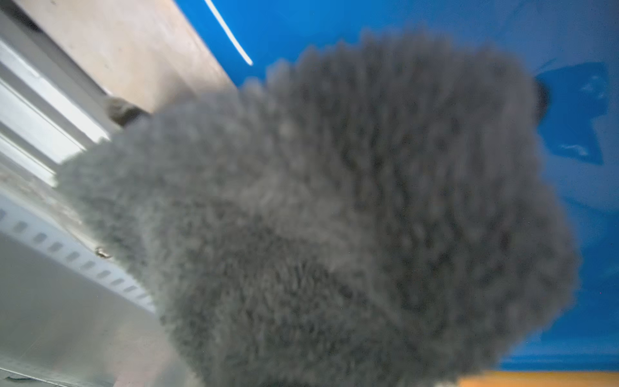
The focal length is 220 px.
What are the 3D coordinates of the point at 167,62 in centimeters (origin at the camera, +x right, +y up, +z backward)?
(-5.2, 4.9, -8.2)

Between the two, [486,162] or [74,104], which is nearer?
[486,162]

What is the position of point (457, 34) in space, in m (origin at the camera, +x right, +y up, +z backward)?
(0.052, 0.054, -0.074)

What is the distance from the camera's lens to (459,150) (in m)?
0.07

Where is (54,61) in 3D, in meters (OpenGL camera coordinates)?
(-0.096, 0.050, -0.083)

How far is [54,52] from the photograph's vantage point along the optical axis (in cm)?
8.1

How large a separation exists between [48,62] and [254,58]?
0.260 ft

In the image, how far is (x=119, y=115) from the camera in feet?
0.30

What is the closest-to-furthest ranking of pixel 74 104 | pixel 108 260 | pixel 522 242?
pixel 522 242 → pixel 74 104 → pixel 108 260

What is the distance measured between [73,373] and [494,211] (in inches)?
19.42

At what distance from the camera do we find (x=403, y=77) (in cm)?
7.1

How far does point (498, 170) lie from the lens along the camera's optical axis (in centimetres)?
7.0

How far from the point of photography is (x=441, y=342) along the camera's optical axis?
77mm

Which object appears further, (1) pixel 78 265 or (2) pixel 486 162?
(1) pixel 78 265

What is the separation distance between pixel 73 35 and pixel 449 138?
0.14m

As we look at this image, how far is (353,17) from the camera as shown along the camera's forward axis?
7.1cm

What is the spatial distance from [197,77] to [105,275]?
6.89 inches

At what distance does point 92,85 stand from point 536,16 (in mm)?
162

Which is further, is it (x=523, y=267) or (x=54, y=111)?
(x=54, y=111)

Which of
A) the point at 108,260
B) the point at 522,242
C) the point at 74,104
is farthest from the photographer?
the point at 108,260

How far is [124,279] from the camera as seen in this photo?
0.17m

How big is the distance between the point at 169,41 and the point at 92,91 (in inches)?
1.70

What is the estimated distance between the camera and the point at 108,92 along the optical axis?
3.55 inches
